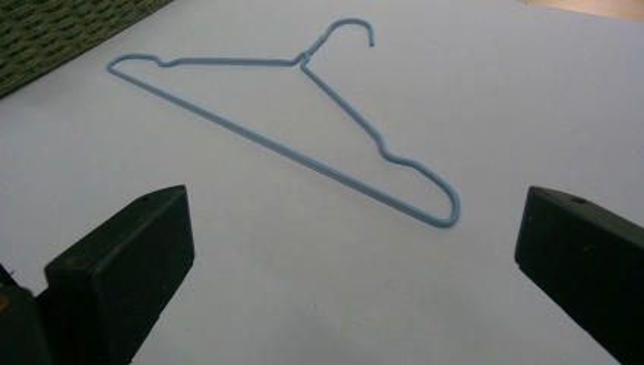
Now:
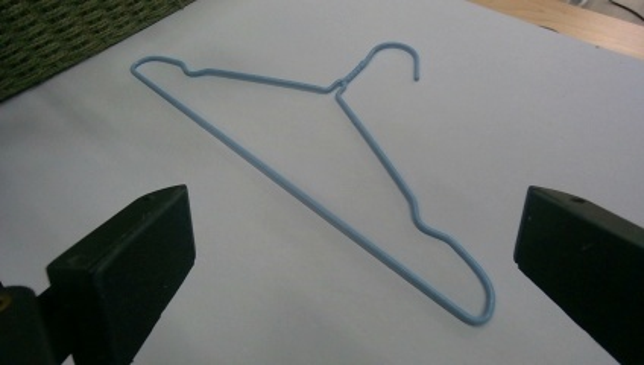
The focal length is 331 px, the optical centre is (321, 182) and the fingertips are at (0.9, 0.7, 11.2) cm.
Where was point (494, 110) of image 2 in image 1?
[443, 61]
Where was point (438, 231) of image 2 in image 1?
[404, 159]
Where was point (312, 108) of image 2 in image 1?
[280, 79]
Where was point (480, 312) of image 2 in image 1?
[448, 215]
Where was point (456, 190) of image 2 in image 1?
[417, 126]
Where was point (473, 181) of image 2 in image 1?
[431, 117]
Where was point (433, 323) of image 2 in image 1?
[407, 230]
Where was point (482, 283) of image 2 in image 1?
[447, 194]
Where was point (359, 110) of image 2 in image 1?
[324, 75]
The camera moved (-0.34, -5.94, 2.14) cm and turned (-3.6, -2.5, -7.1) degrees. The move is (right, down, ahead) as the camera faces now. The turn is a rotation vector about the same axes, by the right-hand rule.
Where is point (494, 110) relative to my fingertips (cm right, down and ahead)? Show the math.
Same point in image 1: (443, 61)
Lens distortion: small
Corrected for the turn = (443, 61) rotated by (3.6, 2.5, 7.1) degrees = (479, 52)
Disparity in y = 52 - 110 = -58 px
Pixels from centre = 52 - 182 = -130 px
Depth = (focal length × move down - pixels from centre × move ahead) / disparity = (331 × (-5.94) - (-130) × 2.14) / (-58) = (-1966.14 - (-278.2)) / (-58) = -1687.94 / (-58) = 29.1 cm
Right of the camera = (x - centre x) × depth / focal length = (494 - 321) × 29.1 / 331 = 15.2 cm
Down from the camera = (y - centre y) × depth / focal length = (110 - 182) × 29.1 / 331 = -6.3 cm
From the fingertips = (right, down, depth) - fingertips = (15.2, -6.3, 29.1) - (0.9, 0.7, 11.2) = (14.3, -7.0, 17.9) cm
Would closing now pinch that exact spot? no
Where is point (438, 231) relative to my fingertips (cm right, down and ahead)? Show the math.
Same point in image 1: (404, 159)
Lens distortion: small
Corrected for the turn = (404, 159) rotated by (3.6, 2.5, 7.1) degrees = (424, 149)
Disparity in y = 149 - 231 = -82 px
Pixels from centre = 149 - 182 = -33 px
Depth = (focal length × move down - pixels from centre × move ahead) / disparity = (331 × (-5.94) - (-33) × 2.14) / (-82) = (-1966.14 - (-70.62)) / (-82) = -1895.52 / (-82) = 23.1 cm
Right of the camera = (x - centre x) × depth / focal length = (438 - 321) × 23.1 / 331 = 8.2 cm
Down from the camera = (y - centre y) × depth / focal length = (231 - 182) × 23.1 / 331 = 3.4 cm
From the fingertips = (right, down, depth) - fingertips = (8.2, 3.4, 23.1) - (0.9, 0.7, 11.2) = (7.3, 2.7, 11.9) cm
Would closing now pinch that exact spot? no
